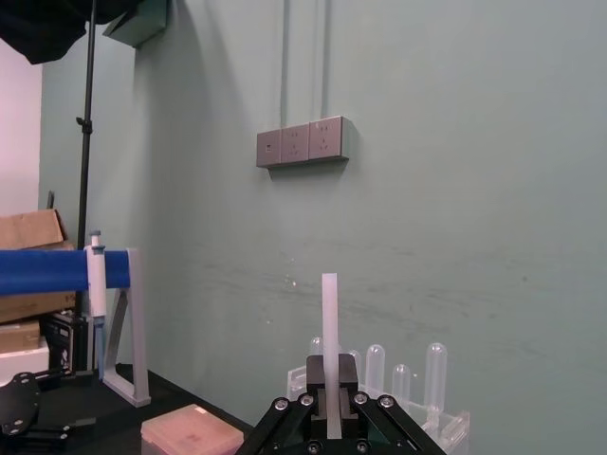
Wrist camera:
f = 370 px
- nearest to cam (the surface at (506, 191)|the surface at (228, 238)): the surface at (506, 191)
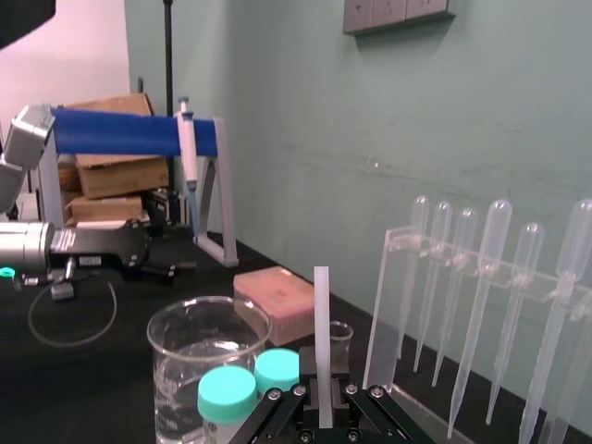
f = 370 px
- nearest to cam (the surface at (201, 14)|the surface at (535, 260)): the surface at (535, 260)
